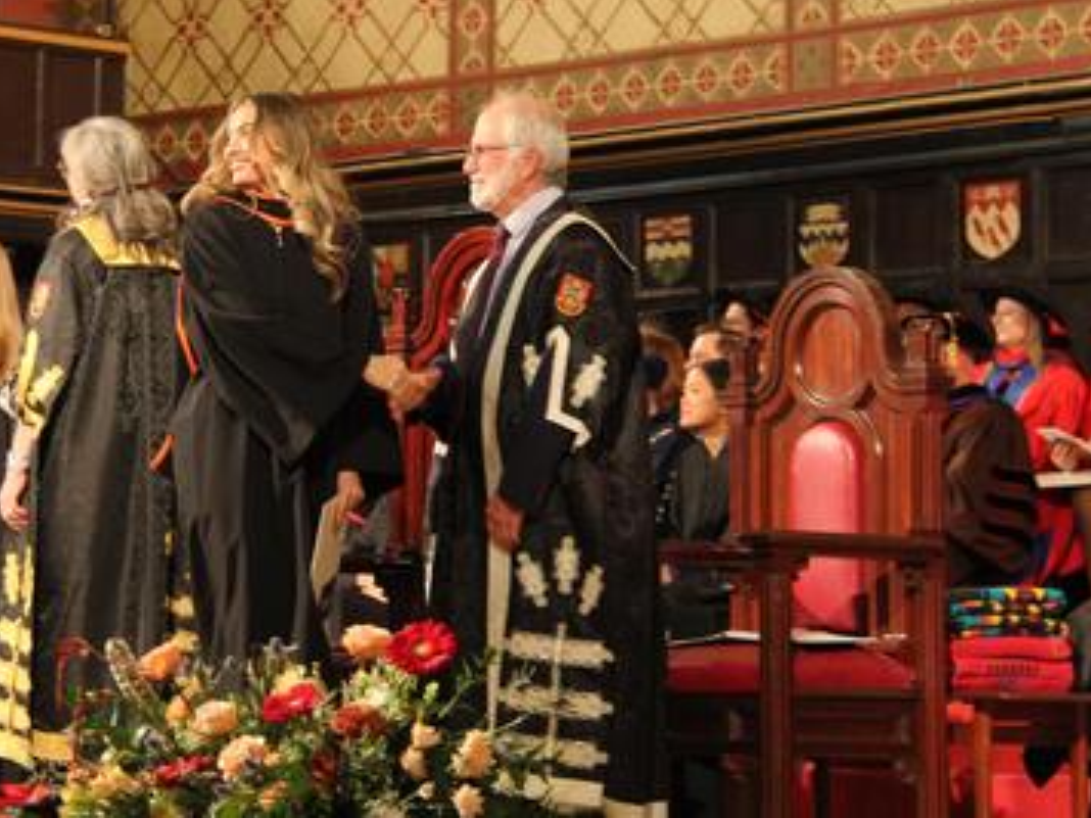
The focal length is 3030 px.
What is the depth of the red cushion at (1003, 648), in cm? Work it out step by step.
Edge pixels: (950, 646), (1070, 649)
Physical size ~ 31.7 cm
Size in pixels = sqrt((1070 - 950)**2 + (649 - 646)**2) = 120 px
Distance from the camera = focal length * physical size / size in pixels = 3030 * 31.7 / 120 = 800.4 cm
